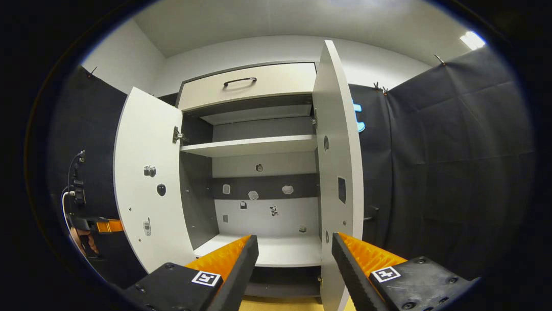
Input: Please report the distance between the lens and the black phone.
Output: not visible
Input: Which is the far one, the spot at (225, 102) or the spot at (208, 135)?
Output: the spot at (208, 135)
